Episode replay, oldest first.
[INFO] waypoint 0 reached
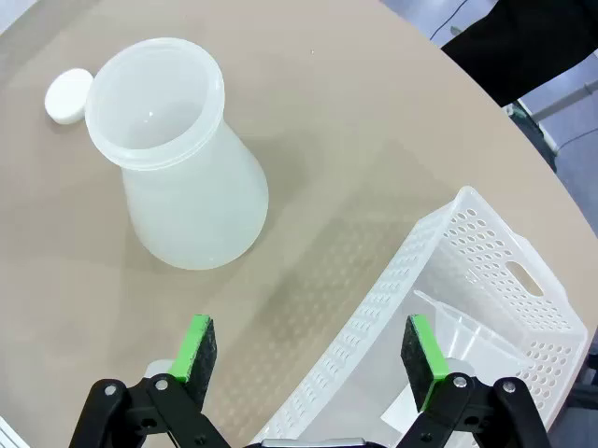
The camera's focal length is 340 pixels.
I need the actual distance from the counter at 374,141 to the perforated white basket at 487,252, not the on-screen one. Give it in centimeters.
approximately 13.8 centimetres
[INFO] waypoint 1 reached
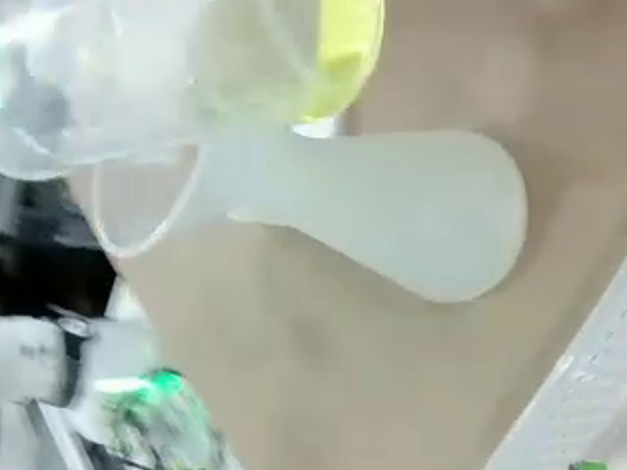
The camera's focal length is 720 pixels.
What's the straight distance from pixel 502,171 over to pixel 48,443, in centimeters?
approximately 107.8 centimetres
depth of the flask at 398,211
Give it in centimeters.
approximately 35.9 centimetres
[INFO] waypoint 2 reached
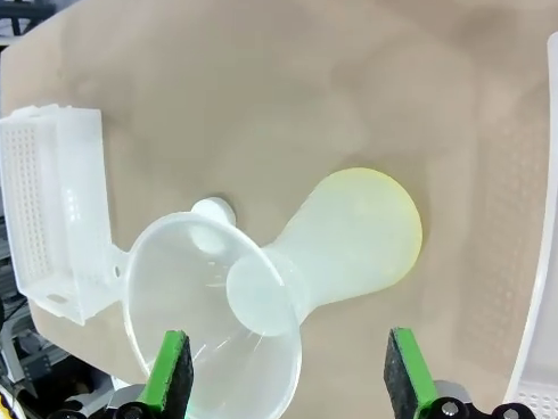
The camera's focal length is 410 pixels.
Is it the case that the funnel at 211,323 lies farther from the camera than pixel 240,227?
no
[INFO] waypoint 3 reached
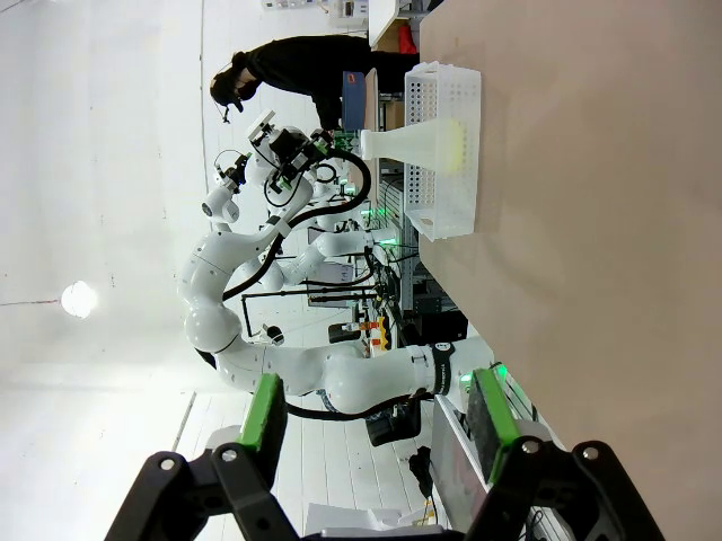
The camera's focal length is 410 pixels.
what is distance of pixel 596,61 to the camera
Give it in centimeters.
approximately 30.3 centimetres
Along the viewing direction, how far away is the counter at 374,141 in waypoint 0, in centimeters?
approximately 28.8 centimetres
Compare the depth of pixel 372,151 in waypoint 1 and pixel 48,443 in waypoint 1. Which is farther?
pixel 48,443 in waypoint 1
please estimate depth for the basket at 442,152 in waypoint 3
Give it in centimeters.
approximately 59.7 centimetres
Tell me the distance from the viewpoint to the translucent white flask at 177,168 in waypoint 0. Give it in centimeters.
approximately 10.5 centimetres
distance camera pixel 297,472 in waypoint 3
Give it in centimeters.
approximately 282.7 centimetres
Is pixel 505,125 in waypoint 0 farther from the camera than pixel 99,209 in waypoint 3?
no
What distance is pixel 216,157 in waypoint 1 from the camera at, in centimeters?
approximately 27.7 centimetres
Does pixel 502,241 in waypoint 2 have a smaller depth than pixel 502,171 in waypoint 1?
yes
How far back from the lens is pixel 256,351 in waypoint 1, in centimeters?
approximately 59.5 centimetres
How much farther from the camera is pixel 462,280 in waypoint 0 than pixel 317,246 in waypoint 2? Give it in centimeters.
6.6 centimetres
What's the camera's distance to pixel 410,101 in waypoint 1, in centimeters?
approximately 49.2 centimetres
